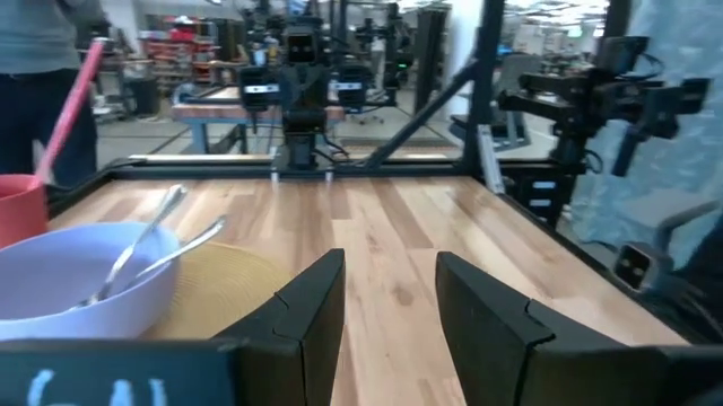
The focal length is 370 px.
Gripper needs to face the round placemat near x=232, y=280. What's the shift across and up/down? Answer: 161 mm left and 165 mm down
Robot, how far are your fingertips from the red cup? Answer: 424 mm
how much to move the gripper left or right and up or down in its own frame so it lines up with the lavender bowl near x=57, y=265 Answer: 298 mm left and 112 mm down
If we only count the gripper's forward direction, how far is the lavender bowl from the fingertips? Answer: 202 mm
